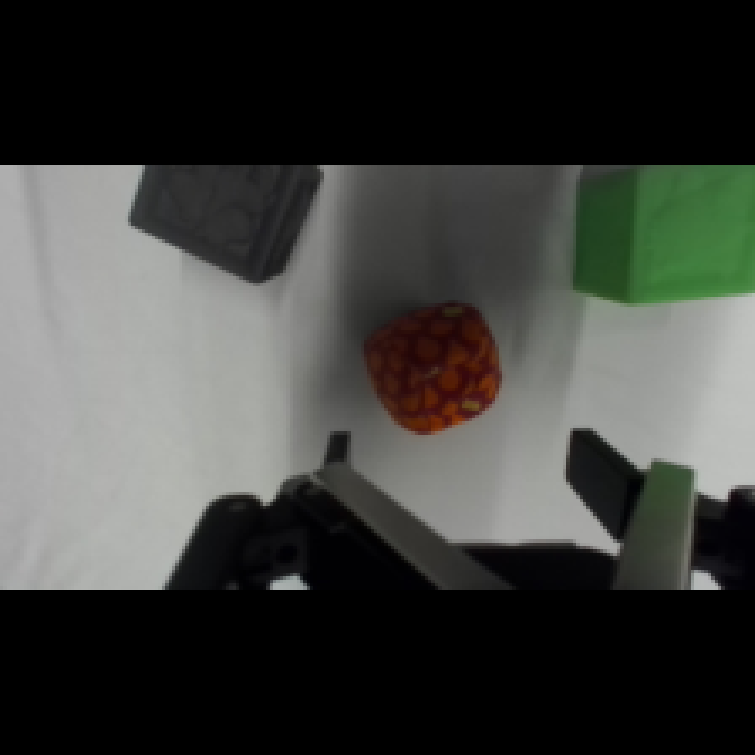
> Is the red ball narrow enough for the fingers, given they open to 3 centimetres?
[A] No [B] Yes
A
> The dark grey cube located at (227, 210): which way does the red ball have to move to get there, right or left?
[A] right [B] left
B
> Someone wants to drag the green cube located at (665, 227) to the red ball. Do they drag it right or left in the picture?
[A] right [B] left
B
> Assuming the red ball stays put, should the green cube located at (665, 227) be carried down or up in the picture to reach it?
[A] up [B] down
B
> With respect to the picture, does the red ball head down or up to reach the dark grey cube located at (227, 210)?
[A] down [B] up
B
